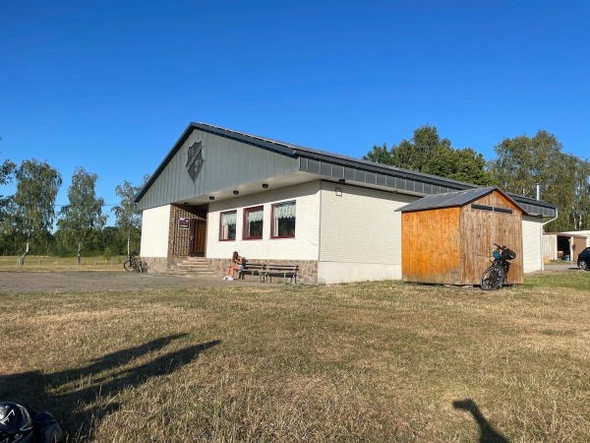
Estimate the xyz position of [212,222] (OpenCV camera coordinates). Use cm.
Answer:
(-404, 7, 2130)

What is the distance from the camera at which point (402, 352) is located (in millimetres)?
4906

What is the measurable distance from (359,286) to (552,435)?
9.93 meters

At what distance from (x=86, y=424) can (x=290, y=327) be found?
3589 mm

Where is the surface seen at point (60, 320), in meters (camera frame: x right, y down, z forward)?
(-3.62, 1.53, 6.69)

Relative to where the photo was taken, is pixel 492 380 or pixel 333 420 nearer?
pixel 333 420

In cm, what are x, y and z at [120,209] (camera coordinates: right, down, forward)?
(-1927, -136, 4781)

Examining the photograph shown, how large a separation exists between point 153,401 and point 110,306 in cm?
545

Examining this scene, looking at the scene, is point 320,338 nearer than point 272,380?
No

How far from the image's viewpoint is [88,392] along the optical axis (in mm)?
3592

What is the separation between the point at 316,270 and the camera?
14.2 meters

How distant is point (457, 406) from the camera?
133 inches

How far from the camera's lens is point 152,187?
2517 centimetres

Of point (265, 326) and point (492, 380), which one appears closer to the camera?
point (492, 380)

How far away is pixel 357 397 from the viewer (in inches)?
138

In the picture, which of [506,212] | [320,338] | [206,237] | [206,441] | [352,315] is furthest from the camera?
[206,237]

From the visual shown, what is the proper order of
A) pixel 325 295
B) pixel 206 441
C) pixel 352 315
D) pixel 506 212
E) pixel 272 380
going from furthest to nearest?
pixel 506 212 > pixel 325 295 > pixel 352 315 > pixel 272 380 > pixel 206 441

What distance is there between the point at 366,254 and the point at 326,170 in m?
3.59

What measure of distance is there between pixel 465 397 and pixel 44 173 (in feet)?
160

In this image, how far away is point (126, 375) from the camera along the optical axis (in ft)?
13.2

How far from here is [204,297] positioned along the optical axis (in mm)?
9766

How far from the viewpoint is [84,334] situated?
18.8 feet

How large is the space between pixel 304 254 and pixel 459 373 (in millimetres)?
10731
